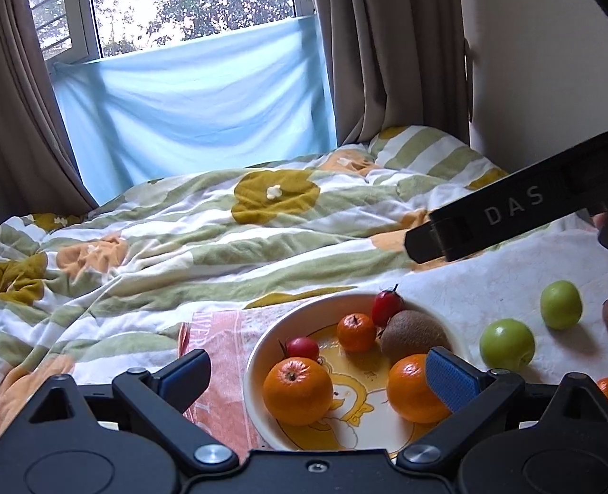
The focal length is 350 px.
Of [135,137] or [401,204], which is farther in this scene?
[135,137]

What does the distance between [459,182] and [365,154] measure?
0.380m

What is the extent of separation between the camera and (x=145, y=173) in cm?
144.3

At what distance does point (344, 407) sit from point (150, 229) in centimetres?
87.2

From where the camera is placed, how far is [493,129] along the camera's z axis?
1282 mm

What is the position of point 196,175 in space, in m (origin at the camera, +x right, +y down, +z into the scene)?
(-0.365, -0.245, 1.157)

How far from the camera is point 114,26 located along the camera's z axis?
1.122 meters

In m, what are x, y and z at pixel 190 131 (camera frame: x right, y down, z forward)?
(-0.488, -0.501, 1.413)

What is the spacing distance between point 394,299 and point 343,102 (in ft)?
3.790

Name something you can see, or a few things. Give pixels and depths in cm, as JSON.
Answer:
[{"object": "plate", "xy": [260, 355], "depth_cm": 31.3}]

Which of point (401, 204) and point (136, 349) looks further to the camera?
point (401, 204)

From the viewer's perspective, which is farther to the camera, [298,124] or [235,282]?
[298,124]

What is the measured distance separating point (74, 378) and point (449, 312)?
709mm

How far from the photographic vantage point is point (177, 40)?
123.2cm

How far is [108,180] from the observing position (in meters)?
1.410

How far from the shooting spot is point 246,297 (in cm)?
73.7

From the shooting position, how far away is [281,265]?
2.592 ft

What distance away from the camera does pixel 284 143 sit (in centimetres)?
153.3
